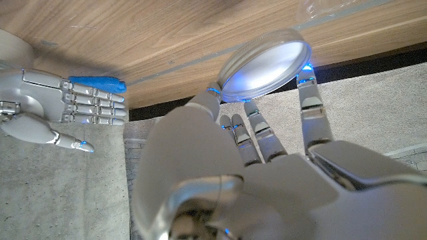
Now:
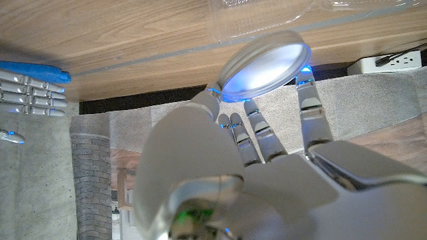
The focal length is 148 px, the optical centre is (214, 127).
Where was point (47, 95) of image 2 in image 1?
[110, 105]
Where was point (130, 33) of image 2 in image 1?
[187, 32]
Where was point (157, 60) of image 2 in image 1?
[207, 60]
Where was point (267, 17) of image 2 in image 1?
out of view
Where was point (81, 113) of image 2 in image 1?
[131, 119]
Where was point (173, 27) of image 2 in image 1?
[236, 17]
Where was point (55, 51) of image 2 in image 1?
[116, 61]
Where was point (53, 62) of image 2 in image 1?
[114, 73]
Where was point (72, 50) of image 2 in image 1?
[131, 59]
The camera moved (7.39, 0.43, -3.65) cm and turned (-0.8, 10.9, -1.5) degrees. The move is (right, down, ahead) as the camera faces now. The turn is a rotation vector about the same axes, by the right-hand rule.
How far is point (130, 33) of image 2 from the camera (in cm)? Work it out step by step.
Same point in image 1: (187, 32)
Lens distortion: small, but non-square pixels can throw off triangulation
Depth by eye ≈ 30.4 cm
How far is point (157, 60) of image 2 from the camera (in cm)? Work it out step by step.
Same point in image 1: (207, 60)
Lens distortion: small, but non-square pixels can throw off triangulation
Depth by eye ≈ 41.2 cm
